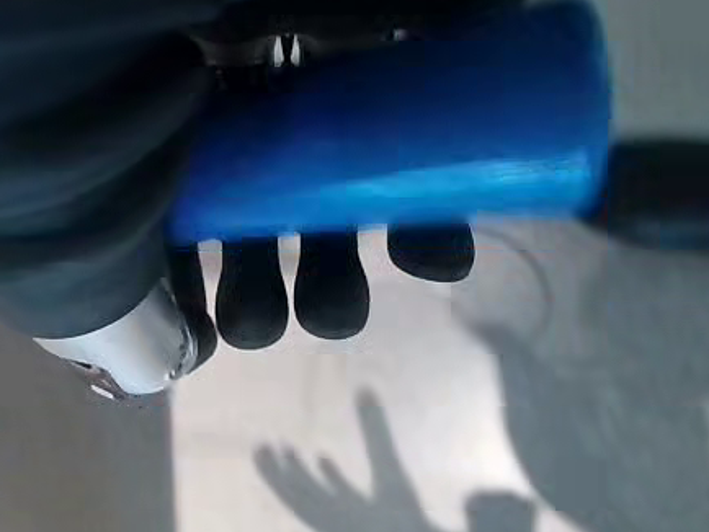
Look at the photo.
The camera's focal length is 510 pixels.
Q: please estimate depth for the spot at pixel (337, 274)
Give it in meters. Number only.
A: 0.124
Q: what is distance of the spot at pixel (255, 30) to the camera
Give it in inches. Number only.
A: 3.4
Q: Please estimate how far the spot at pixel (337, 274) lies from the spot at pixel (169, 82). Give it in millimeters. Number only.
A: 71
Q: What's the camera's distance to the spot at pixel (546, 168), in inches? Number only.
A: 3.4
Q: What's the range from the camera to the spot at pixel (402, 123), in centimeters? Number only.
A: 8.7
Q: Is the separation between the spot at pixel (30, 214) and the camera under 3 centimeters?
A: no
